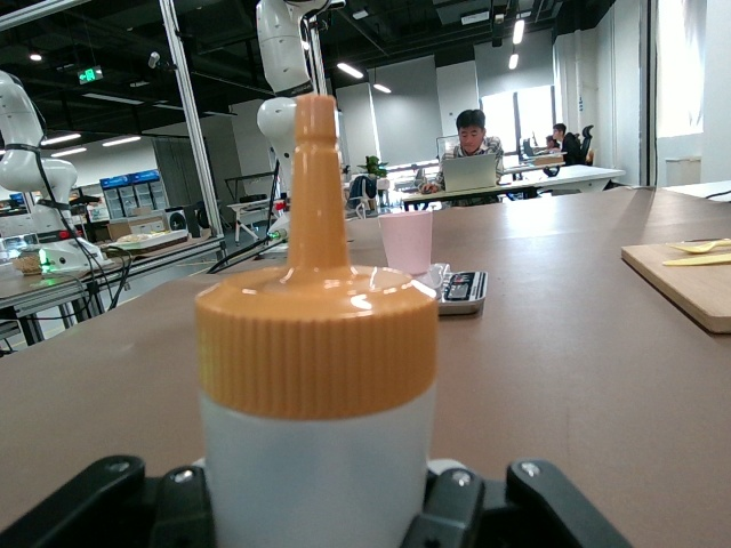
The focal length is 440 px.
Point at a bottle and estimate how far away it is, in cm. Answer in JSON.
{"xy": [313, 341], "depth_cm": 8.0}
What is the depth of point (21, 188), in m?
1.434
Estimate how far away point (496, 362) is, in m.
0.403
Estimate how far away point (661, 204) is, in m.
1.170
